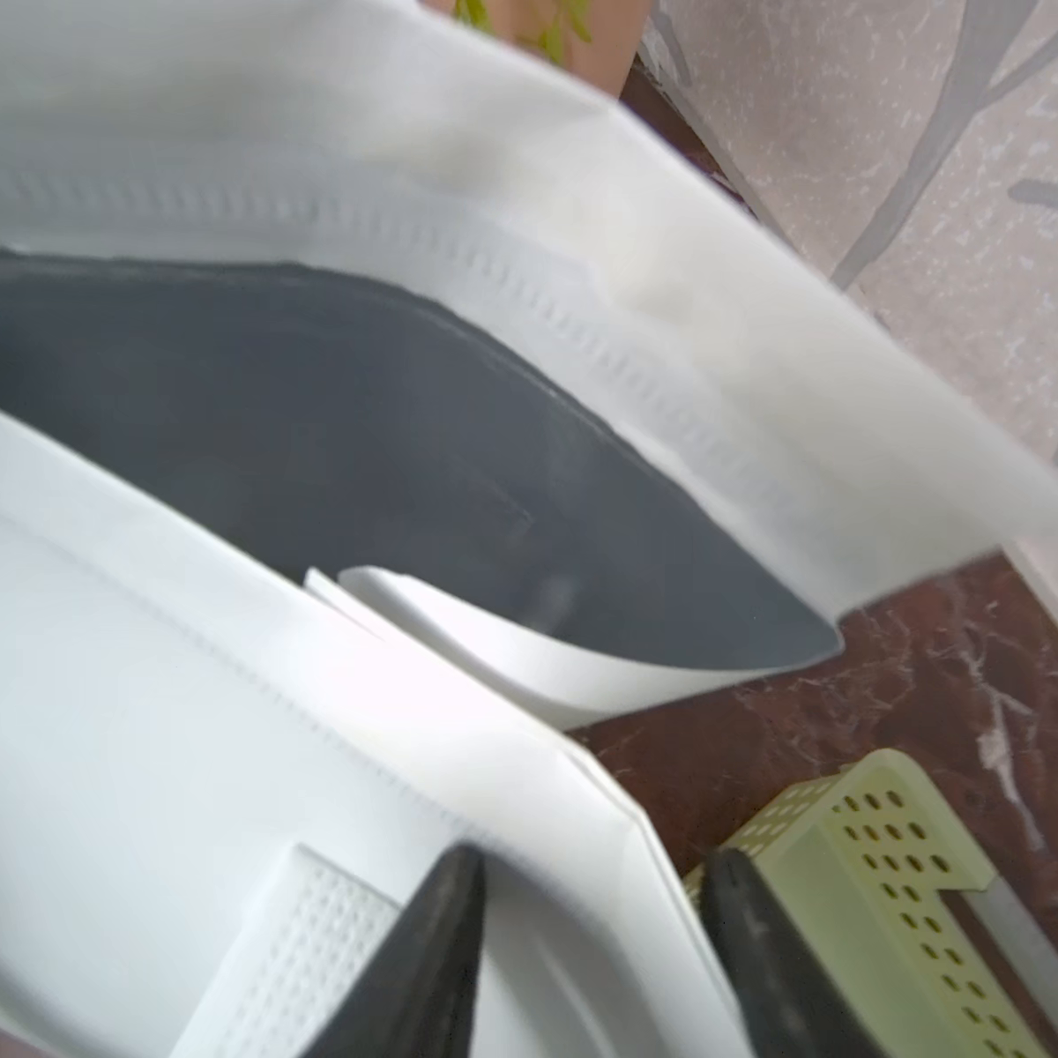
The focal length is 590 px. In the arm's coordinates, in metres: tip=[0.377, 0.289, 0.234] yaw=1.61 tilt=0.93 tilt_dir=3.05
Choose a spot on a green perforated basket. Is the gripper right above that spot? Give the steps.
Green perforated basket: pixel (858, 843)
Where the gripper would land: (593, 872)
Gap right in the picture: about 0.175 m
Gap up in the picture: about 0.005 m
Picture right, in the arm's axes = (cos(yaw), sin(yaw)) = (cos(1.61), sin(1.61)) = (-0.039, 0.999)
Picture up, in the arm's axes = (-sin(yaw), cos(yaw)) = (-0.999, -0.039)
Move = gap right * picture right + gap up * picture up = 0.175 * (-0.039, 0.999) + 0.005 * (-0.999, -0.039) = (-0.012, 0.175) m
New position = tip + move = (0.377, 0.289) + (-0.012, 0.175) = (0.365, 0.464) m
Length of the move = sqrt((-0.012)^2 + 0.175^2) = 0.175 m
Lined up (within 0.02 m)? 0.175 >= 0.02, so no
